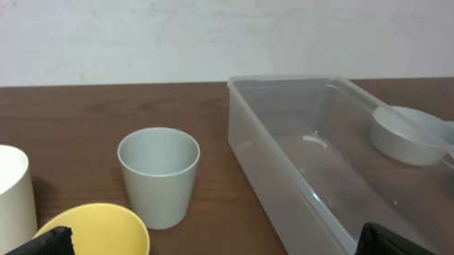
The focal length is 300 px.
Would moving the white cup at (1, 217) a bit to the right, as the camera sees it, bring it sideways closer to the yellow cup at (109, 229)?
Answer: yes
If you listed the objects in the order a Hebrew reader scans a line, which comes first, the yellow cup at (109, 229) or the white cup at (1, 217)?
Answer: the yellow cup
